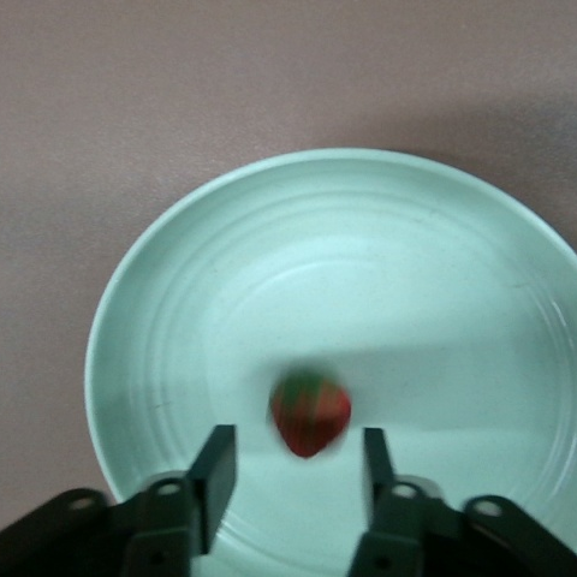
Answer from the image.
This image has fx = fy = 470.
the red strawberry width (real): 1.3 in.
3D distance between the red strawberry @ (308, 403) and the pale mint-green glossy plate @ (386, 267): 2.4 in.
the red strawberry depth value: 7.2 in.
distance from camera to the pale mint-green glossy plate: 6.8 in.
